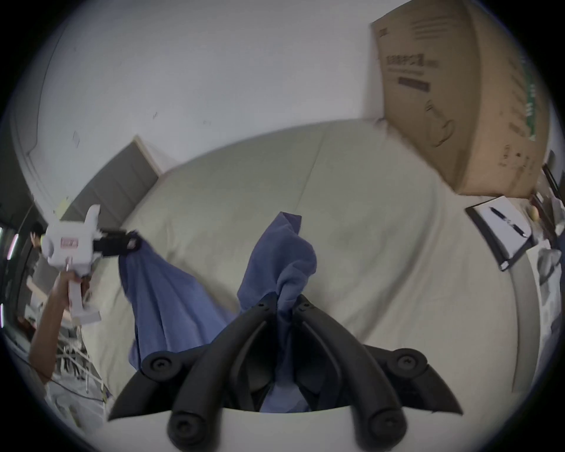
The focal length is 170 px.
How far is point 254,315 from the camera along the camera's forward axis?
0.268ft

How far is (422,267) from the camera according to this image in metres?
0.194

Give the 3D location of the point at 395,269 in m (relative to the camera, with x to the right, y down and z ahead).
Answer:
(0.169, 0.065, 0.208)

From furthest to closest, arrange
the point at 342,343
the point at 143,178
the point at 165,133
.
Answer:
1. the point at 143,178
2. the point at 165,133
3. the point at 342,343

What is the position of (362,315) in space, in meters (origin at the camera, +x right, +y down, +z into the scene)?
(0.106, 0.118, 0.186)

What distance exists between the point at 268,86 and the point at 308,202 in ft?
2.187

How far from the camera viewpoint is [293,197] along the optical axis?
14.68 inches

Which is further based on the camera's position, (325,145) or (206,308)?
(325,145)

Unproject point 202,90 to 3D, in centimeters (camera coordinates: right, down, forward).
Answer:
(-41.0, -70.3, 61.2)

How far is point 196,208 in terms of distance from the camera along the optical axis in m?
0.472

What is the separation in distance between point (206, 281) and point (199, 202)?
0.974ft

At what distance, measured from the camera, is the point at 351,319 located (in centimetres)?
18.7

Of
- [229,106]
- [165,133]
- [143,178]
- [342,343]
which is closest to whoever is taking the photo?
[342,343]

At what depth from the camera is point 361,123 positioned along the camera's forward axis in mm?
595

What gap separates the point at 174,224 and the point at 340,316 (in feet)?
1.665

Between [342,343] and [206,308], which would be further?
[206,308]

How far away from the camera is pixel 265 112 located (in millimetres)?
708

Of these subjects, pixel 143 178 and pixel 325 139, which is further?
pixel 143 178

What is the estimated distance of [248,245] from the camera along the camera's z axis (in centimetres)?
31.7

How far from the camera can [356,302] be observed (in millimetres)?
199

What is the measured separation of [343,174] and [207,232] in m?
0.361

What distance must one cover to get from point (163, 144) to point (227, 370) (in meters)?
1.284

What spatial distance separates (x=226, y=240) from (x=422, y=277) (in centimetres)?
36.8
